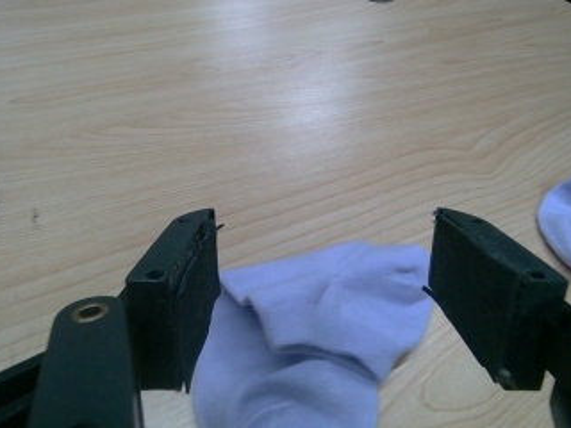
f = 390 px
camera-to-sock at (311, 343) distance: 15.9 cm
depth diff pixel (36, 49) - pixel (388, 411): 15.3 cm
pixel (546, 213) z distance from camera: 24.5 cm
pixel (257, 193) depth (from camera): 24.0 cm
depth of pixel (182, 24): 37.1 cm
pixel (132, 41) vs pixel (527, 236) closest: pixel (527, 236)
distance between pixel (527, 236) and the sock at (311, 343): 16.2 cm
